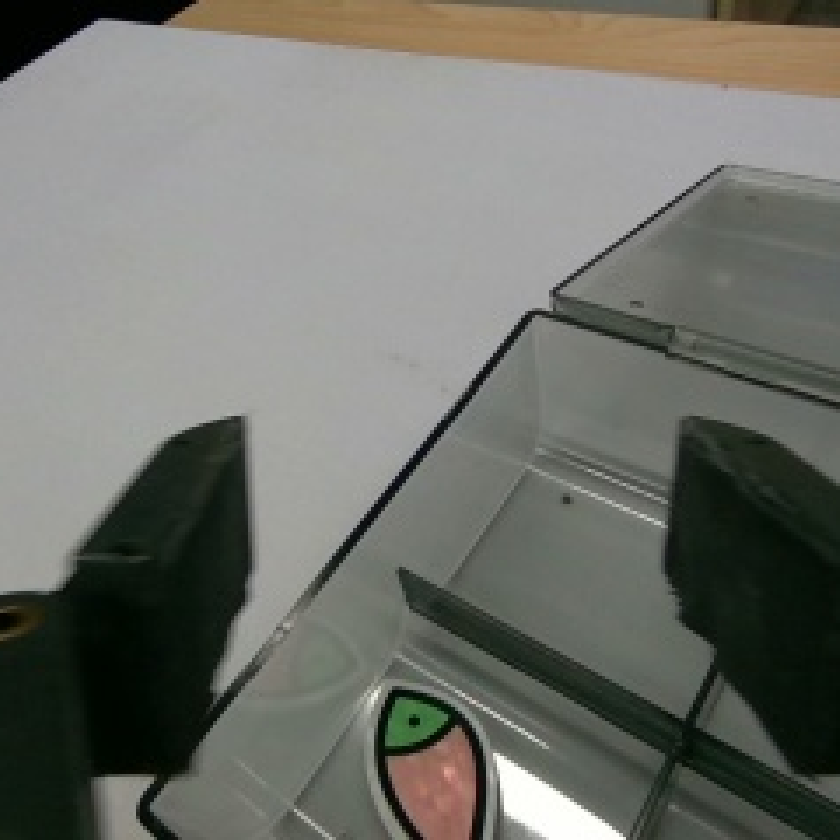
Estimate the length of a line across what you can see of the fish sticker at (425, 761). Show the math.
Physical span ≈ 2.2 cm
Endpoints: (372, 761), (488, 761)
Span in pixels = 488 − 372 = 116 px
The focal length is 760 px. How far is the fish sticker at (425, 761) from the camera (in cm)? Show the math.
Distance = focal length × physical span / span in pixels = 760 × 2.2 / 116 = 14.4 cm
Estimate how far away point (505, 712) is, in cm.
15.3
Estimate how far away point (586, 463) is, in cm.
18.8
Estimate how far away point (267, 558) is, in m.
0.193
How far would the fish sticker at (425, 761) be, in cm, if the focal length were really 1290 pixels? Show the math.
Distance = focal length × physical span / span in pixels = 1290 × 2.2 / 116 = 24.5 cm
